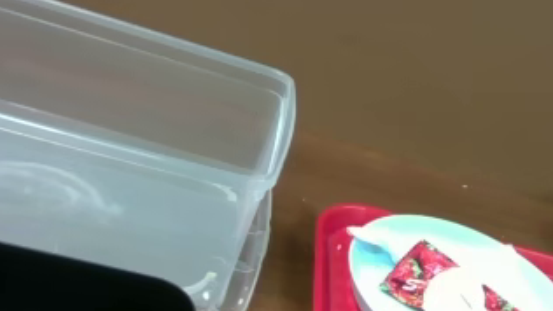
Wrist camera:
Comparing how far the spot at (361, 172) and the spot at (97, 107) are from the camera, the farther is the spot at (361, 172).
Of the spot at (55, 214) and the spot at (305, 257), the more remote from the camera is the spot at (305, 257).
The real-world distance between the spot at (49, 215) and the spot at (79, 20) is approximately 0.161 m.
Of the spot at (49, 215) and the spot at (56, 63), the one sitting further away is the spot at (56, 63).
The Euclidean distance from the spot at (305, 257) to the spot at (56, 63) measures 0.240 m.
